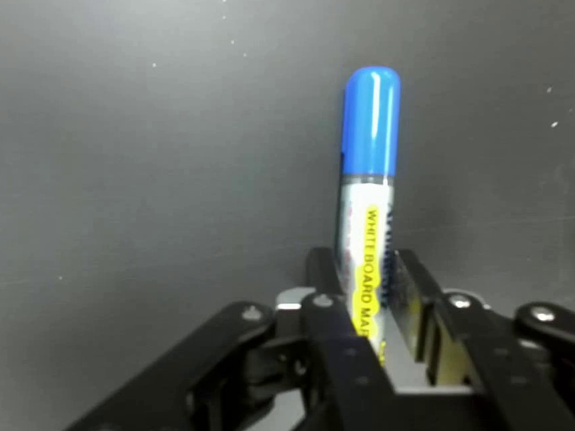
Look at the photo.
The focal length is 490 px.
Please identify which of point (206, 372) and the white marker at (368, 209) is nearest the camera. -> That's point (206, 372).
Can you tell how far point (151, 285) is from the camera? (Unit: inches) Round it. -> About 7 in from the camera.
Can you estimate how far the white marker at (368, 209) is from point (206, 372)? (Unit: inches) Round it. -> Best guess: 4 in.
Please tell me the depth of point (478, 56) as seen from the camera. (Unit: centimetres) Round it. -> Estimated at 19 cm.
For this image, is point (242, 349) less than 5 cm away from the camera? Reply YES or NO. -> NO
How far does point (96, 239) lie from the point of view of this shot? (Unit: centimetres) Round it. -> Roughly 17 cm from the viewpoint.
